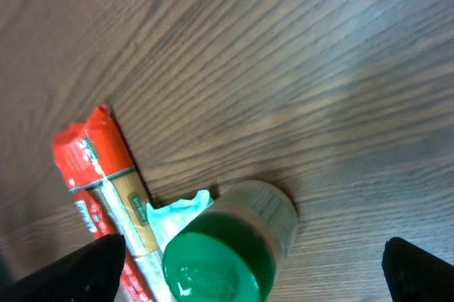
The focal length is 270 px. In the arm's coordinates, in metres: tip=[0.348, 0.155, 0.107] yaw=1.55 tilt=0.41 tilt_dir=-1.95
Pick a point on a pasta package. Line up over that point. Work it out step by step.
Pasta package: at (91, 153)
Going straight down, the gripper lands at: (314, 155)
Error right in the picture ≈ -0.199 m
Error up in the picture ≈ -0.015 m
Picture right, in the arm's axes = (cos(yaw), sin(yaw)) = (cos(1.55), sin(1.55)) = (0.021, 1.000)
Picture up, in the arm's axes = (-sin(yaw), cos(yaw)) = (-1.000, 0.021)
Move = error right × picture right + error up × picture up = -0.199 × (0.021, 1.000) + (-0.015) × (-1.000, 0.021) = (0.011, -0.199) m
Target = tip + move = (0.348, 0.155) + (0.011, -0.199) = (0.359, -0.044) m
Length of the move = √(0.011² + (-0.199)²) = 0.199 m
Lined up before moving (within 0.02 m)? 0.199 ≥ 0.02, so no
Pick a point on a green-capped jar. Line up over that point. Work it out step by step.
Green-capped jar: at (225, 254)
Going straight down, the gripper lands at: (314, 155)
Error right in the picture ≈ -0.027 m
Error up in the picture ≈ -0.030 m
Picture right, in the arm's axes = (cos(yaw), sin(yaw)) = (cos(1.55), sin(1.55)) = (0.021, 1.000)
Picture up, in the arm's axes = (-sin(yaw), cos(yaw)) = (-1.000, 0.021)
Move = error right × picture right + error up × picture up = -0.027 × (0.021, 1.000) + (-0.030) × (-1.000, 0.021) = (0.029, -0.028) m
Target = tip + move = (0.348, 0.155) + (0.029, -0.028) = (0.377, 0.127) m
Length of the move = √(0.029² + (-0.028)²) = 0.040 m
Lined up before moving (within 0.02 m)? 0.040 ≥ 0.02, so no
